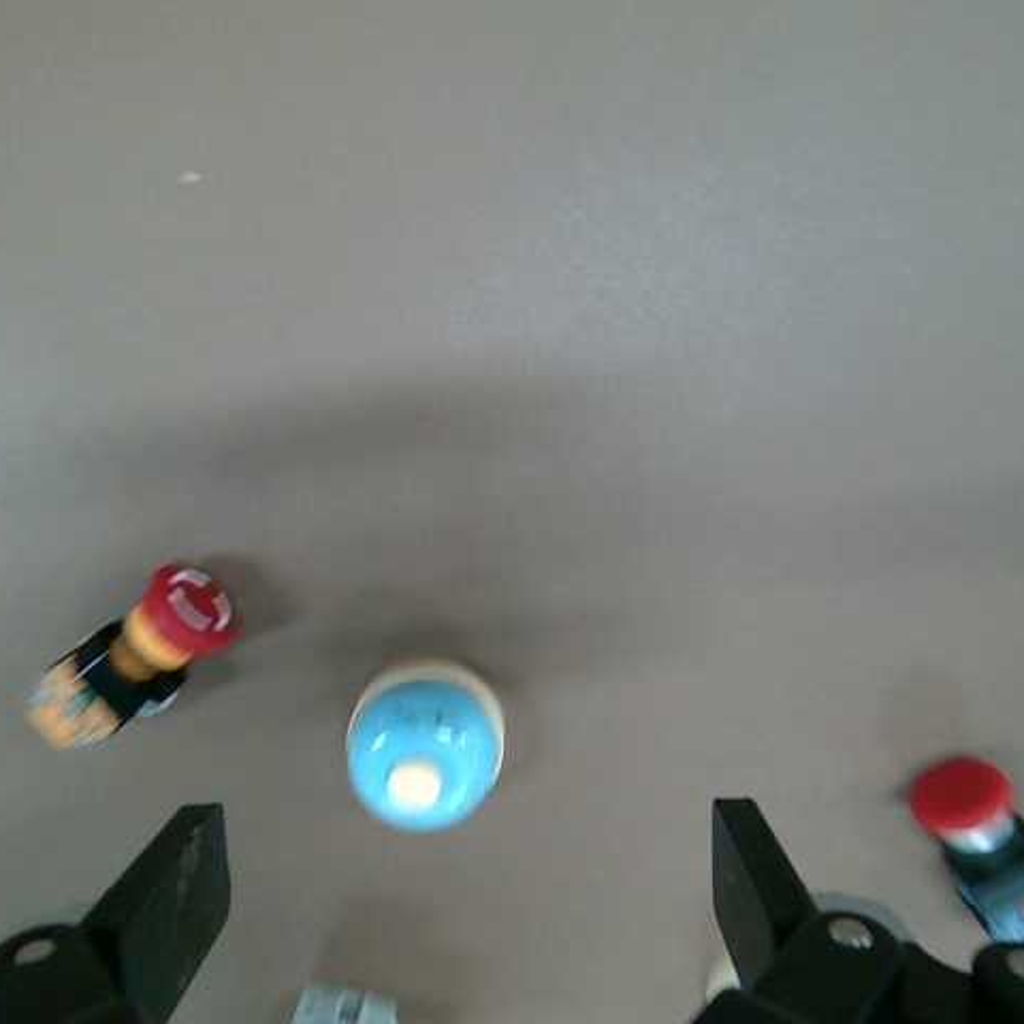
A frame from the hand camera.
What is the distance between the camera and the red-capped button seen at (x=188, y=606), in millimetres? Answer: 310 mm
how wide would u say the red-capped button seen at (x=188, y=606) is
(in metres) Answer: 0.038 m
